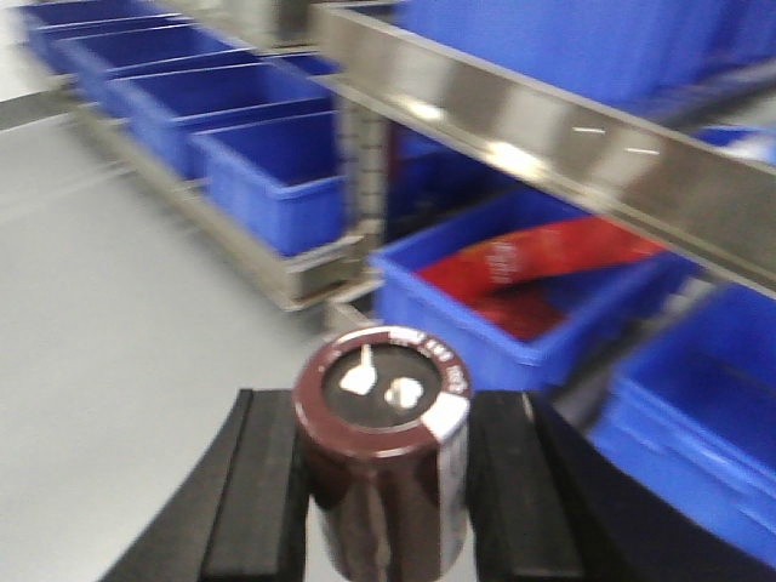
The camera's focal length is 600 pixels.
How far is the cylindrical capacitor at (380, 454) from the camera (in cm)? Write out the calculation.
True size ≈ 2.8 cm
Edge pixels: (306, 454), (466, 454)
Size in pixels = 466 - 306 = 160 px
Distance from the camera = focal length × true size / size in pixels = 600 × 2.8 / 160 = 10.5 cm
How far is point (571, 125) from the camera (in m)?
0.62
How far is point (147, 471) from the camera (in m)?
1.23
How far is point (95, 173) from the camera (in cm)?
219.9
